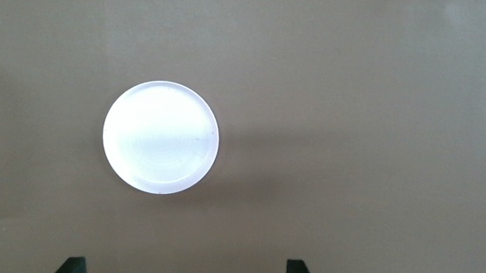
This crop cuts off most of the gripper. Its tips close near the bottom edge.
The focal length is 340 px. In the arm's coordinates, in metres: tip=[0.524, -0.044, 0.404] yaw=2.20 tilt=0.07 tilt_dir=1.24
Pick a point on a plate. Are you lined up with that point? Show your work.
Plate: at (160, 128)
Where the gripper would land: (193, 137)
Gap right in the picture ≈ -0.053 m
Gap up in the picture ≈ 0.016 m
Picture right, in the arm's axes = (cos(yaw), sin(yaw)) = (cos(2.20), sin(2.20)) = (-0.589, 0.808)
Picture up, in the arm's axes = (-sin(yaw), cos(yaw)) = (-0.808, -0.589)
Move = gap right × picture right + gap up × picture up = -0.053 × (-0.589, 0.808) + 0.016 × (-0.808, -0.589) = (0.018, -0.052) m
Goal = tip + move = (0.524, -0.044) + (0.018, -0.052) = (0.542, -0.096) m
Distance to move = √(0.018² + (-0.052)²) = 0.055 m
Lined up (within 0.02 m)? 0.055 ≥ 0.02, so no
